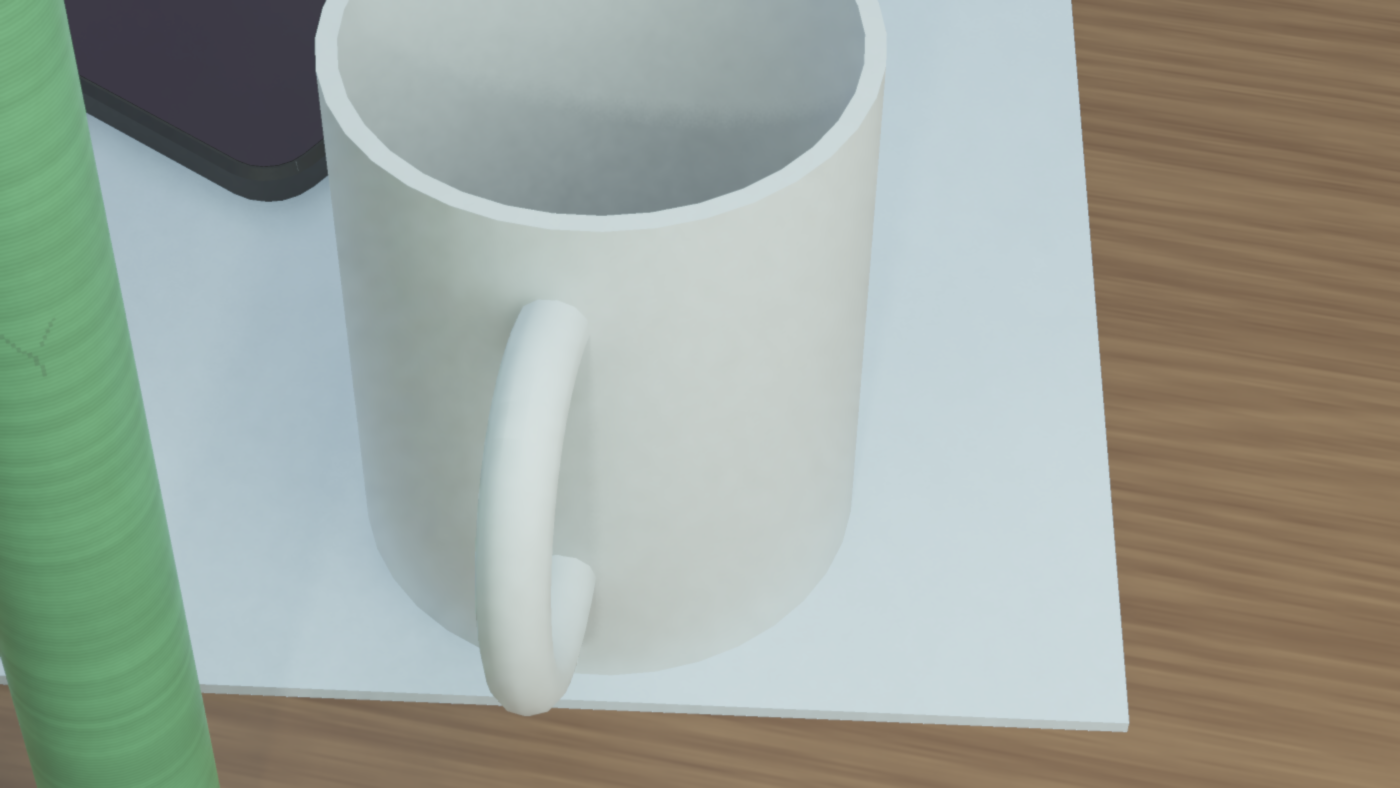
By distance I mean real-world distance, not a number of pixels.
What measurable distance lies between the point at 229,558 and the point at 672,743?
0.079 metres

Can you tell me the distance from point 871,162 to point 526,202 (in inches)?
3.39

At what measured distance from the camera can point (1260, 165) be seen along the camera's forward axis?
50.6 cm

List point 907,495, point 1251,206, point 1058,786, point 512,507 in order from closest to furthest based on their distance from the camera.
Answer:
1. point 512,507
2. point 1058,786
3. point 907,495
4. point 1251,206

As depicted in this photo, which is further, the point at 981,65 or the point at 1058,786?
the point at 981,65

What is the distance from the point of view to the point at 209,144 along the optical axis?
1.609ft

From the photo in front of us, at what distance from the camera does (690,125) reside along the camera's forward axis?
1.430 feet

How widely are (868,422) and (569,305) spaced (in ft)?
0.351

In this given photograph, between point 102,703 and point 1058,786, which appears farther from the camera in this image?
point 1058,786

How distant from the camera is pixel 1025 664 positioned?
422 millimetres

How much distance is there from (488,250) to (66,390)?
69mm

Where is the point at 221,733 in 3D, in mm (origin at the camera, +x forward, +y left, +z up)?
(413, 73, -52)

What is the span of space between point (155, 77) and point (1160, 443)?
19.6 centimetres

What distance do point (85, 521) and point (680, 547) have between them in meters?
0.105

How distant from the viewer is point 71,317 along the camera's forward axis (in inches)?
11.85

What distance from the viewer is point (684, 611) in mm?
411

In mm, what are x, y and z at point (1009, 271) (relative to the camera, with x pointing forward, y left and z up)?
(482, -55, 22)

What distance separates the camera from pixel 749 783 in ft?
1.339

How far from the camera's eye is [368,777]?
0.408m

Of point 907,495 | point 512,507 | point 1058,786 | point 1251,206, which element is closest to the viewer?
point 512,507

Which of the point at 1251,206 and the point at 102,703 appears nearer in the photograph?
the point at 102,703

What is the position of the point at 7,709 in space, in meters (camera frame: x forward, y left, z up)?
(0.416, 0.106, -0.048)

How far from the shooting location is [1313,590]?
1.428 ft
